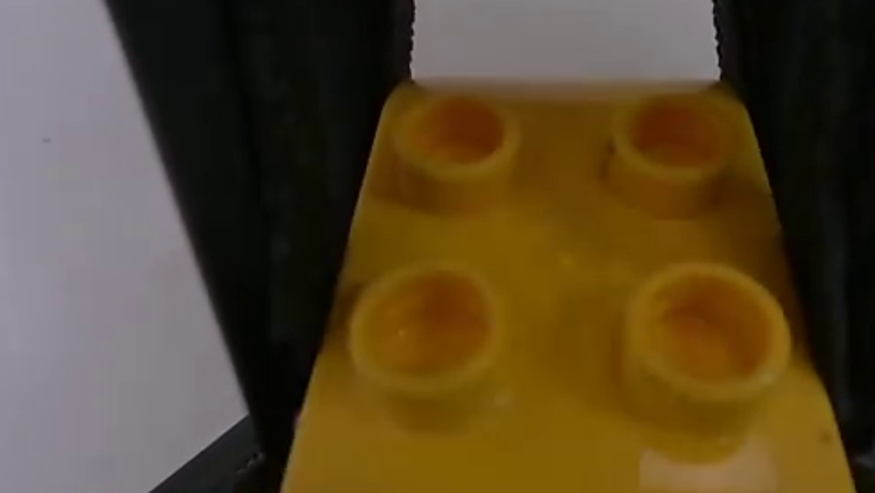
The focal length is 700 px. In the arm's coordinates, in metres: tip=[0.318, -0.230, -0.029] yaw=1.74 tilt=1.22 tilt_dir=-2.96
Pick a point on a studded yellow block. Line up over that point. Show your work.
Studded yellow block: at (561, 261)
Where the gripper would land: (543, 412)
Offset right in the image ≈ 0.003 m
Offset up in the image ≈ -0.012 m (as if seen from straight overhead; perspective puts the point's pixel above the landing spot)
Image right, in the arm's axes = (cos(yaw), sin(yaw)) = (cos(1.74), sin(1.74)) = (-0.168, 0.986)
Image up, in the arm's axes = (-sin(yaw), cos(yaw)) = (-0.986, -0.168)
Move = offset right × image right + offset up × image up = 0.003 × (-0.168, 0.986) + (-0.012) × (-0.986, -0.168) = (0.011, 0.005) m
New position = tip + move = (0.318, -0.230) + (0.011, 0.005) = (0.329, -0.225) m
Length of the move = √(0.011² + 0.005²) = 0.012 m
Lined up before moving (within 0.02 m)? 0.012 < 0.02, so yes
